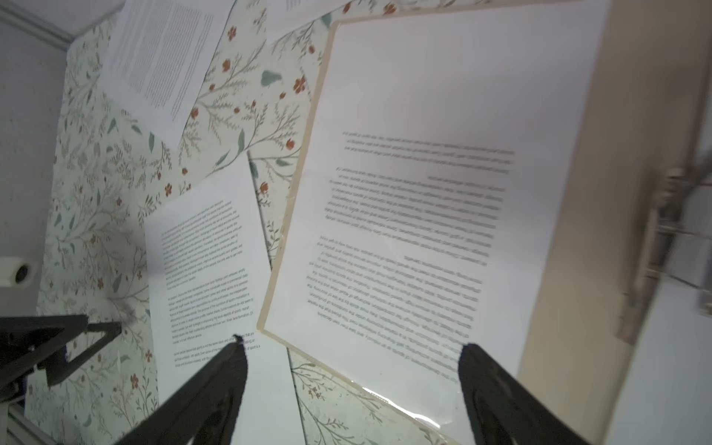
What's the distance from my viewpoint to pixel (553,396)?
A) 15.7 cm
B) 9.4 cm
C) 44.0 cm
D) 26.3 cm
A
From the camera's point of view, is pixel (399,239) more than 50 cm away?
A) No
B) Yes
A
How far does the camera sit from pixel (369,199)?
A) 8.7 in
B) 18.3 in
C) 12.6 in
A
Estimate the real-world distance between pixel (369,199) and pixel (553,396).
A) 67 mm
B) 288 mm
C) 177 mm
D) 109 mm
C
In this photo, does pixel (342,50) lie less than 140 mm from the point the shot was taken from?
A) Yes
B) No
B
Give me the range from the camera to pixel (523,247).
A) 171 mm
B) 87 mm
A
